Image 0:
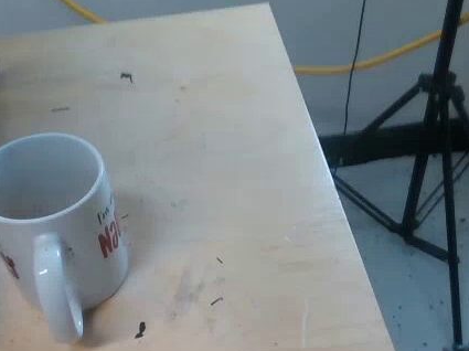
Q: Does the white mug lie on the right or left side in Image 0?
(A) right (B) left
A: (B)
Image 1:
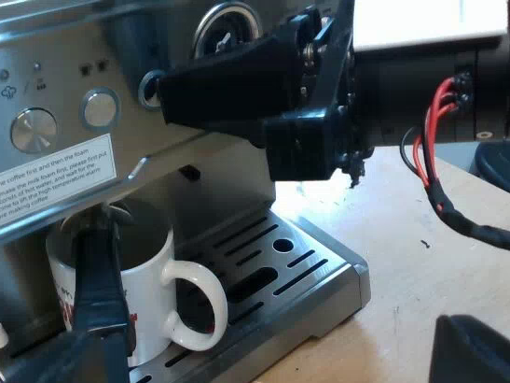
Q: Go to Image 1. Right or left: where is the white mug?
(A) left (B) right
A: (A)
